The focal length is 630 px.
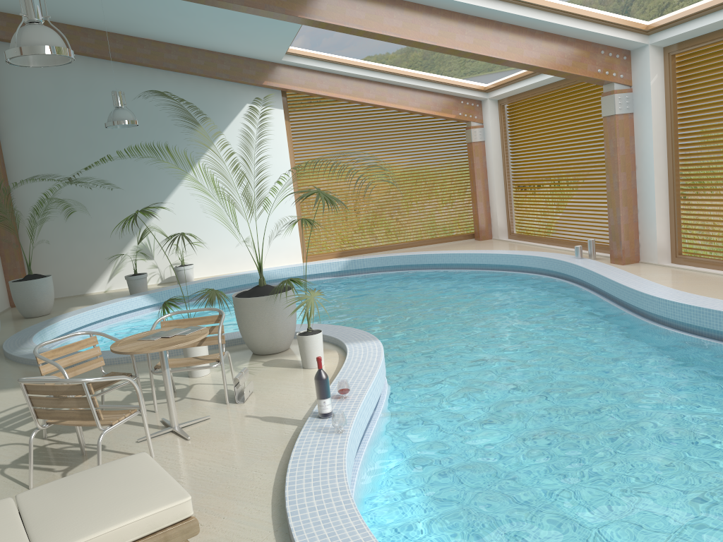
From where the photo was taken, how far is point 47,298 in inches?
414

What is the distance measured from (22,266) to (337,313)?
22.1 feet

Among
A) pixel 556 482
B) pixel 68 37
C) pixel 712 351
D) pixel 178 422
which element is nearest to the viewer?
pixel 556 482

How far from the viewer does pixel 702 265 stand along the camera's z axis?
845cm

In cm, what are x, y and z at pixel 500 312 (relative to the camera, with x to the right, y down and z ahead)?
(185, 55, 834)

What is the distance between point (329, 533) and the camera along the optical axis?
9.75ft

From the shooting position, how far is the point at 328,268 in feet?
41.8

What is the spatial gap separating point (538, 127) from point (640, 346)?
23.6ft

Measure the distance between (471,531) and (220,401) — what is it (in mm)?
2571

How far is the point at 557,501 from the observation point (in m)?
3.64

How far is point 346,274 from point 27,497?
10.1 metres

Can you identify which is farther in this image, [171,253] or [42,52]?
[171,253]

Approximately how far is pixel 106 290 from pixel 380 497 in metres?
10.2

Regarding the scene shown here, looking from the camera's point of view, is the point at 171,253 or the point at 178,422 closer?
the point at 178,422

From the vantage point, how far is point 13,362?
7.48 m

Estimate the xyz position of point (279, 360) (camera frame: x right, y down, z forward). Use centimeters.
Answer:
(-82, 90, 629)

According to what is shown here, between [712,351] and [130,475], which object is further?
[712,351]

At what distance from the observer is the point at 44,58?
519 cm

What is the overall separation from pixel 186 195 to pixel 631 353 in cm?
940

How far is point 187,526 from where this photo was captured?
2.74 metres

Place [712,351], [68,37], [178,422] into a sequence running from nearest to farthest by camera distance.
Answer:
[178,422], [712,351], [68,37]

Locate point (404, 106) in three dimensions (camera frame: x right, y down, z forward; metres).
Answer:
(0.91, -3.50, 13.29)

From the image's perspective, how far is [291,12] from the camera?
771 centimetres
